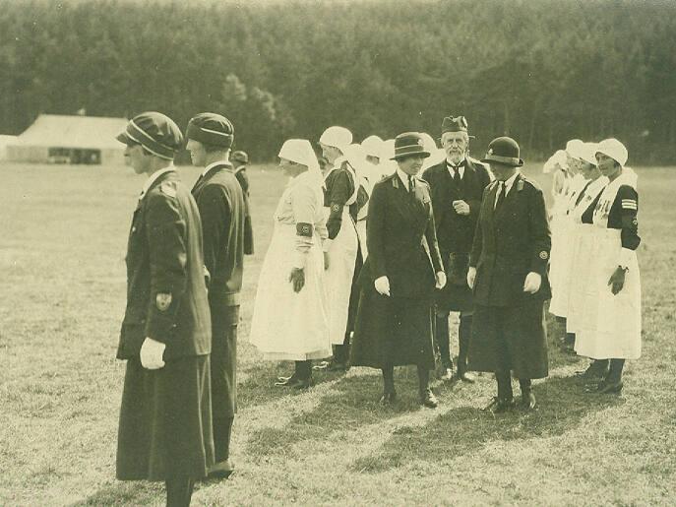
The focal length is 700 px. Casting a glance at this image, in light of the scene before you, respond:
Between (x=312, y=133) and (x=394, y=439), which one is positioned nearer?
(x=394, y=439)

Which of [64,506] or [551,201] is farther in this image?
[551,201]

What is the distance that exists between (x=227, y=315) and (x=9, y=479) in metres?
1.79

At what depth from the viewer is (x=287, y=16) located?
11.6 m

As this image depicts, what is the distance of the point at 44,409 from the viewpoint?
5.97 meters

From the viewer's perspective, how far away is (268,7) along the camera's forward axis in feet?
24.9

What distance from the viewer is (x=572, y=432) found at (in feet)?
18.0

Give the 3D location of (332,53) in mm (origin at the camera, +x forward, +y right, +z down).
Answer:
(16409, -137, -4672)

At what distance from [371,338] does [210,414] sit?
2.46 metres

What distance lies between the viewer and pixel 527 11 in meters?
8.13

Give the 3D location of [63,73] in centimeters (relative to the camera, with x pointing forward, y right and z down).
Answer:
(2385, -929, -609)

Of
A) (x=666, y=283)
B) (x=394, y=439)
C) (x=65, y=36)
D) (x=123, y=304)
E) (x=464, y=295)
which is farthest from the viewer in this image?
(x=65, y=36)

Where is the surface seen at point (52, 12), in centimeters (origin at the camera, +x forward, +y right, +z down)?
(1138, -460, -389)

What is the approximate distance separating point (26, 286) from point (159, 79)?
13482mm

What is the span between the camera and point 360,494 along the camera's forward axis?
170 inches

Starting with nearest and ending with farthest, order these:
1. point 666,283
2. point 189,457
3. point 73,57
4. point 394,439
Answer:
point 189,457 < point 394,439 < point 666,283 < point 73,57

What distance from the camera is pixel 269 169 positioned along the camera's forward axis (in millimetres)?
36389

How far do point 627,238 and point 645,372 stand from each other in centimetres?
189

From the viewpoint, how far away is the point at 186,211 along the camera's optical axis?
11.7 feet

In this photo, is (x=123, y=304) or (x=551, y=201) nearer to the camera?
(x=123, y=304)

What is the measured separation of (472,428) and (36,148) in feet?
145

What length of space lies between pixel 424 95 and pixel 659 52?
5.67 m

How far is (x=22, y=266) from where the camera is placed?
13841 mm
